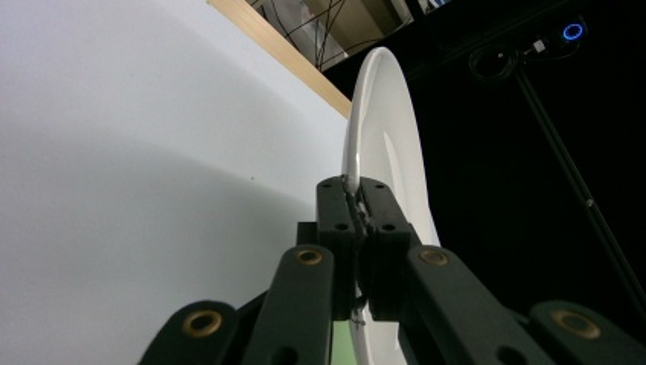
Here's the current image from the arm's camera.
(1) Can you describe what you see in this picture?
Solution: My black gripper is holding a white plate by its rim, with a pale surface on the left and a dark area on the right.
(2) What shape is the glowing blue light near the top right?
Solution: A ring
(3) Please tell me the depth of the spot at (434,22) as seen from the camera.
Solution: It's about 112.7 centimeters away.
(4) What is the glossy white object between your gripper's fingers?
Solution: A plate
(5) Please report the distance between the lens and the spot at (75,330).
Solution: It's 13.3 centimeters away.
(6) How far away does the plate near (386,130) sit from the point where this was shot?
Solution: Close to 23.5 centimeters.
